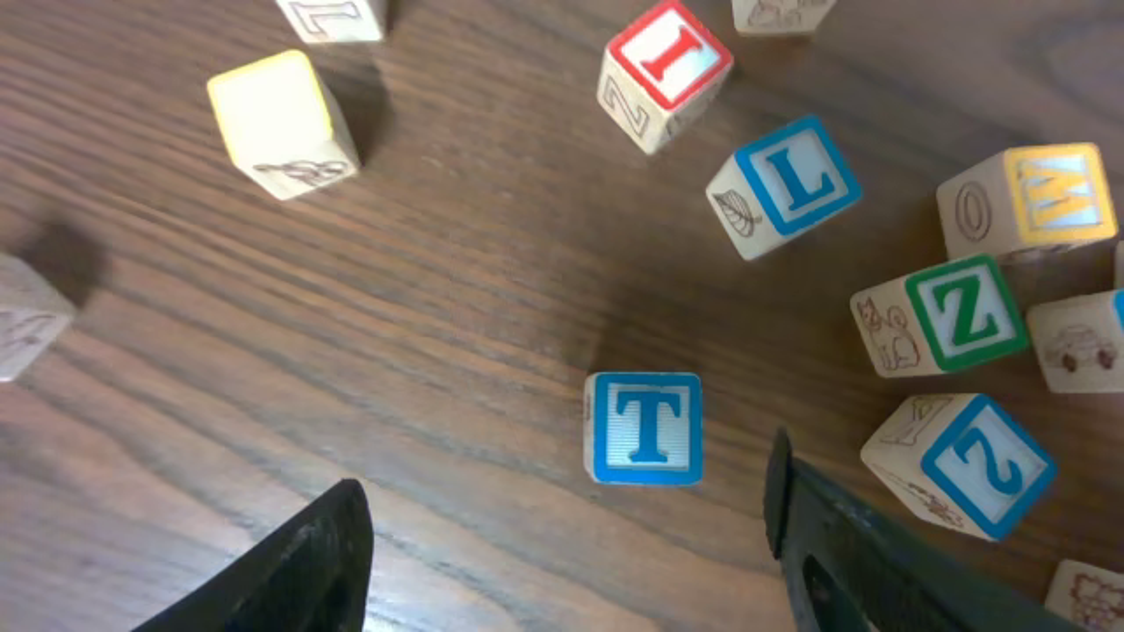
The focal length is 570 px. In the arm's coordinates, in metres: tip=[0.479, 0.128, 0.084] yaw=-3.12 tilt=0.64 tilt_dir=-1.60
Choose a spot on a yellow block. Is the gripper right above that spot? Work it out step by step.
Yellow block: at (1056, 172)
Going straight down, the gripper lands at: (545, 480)
Error right in the image: about 0.150 m
Error up in the image: about 0.093 m
Image right, in the arm's axes = (cos(yaw), sin(yaw)) = (cos(-3.12), sin(-3.12)) = (-1.000, -0.022)
Image up, in the arm's axes = (-sin(yaw), cos(yaw)) = (0.022, -1.000)
Move = error right * image right + error up * image up = 0.150 * (-1.000, -0.022) + 0.093 * (0.022, -1.000) = (-0.148, -0.096) m
Goal = tip + move = (0.479, 0.128) + (-0.148, -0.096) = (0.331, 0.032) m
Length of the move = sqrt((-0.148)^2 + (-0.096)^2) = 0.176 m
Lined up (within 0.02 m)? 0.176 >= 0.02, so no
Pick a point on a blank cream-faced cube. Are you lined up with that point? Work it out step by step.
Blank cream-faced cube: at (283, 125)
Going straight down, the gripper lands at: (545, 480)
Error right in the image: about -0.080 m
Error up in the image: about 0.102 m
Image right, in the arm's axes = (cos(yaw), sin(yaw)) = (cos(-3.12), sin(-3.12)) = (-1.000, -0.022)
Image up, in the arm's axes = (-sin(yaw), cos(yaw)) = (0.022, -1.000)
Move = error right * image right + error up * image up = -0.080 * (-1.000, -0.022) + 0.102 * (0.022, -1.000) = (0.082, -0.100) m
Goal = tip + move = (0.479, 0.128) + (0.082, -0.100) = (0.561, 0.028) m
Length of the move = sqrt(0.082^2 + (-0.100)^2) = 0.129 m
Lined up (within 0.02 m)? 0.129 >= 0.02, so no
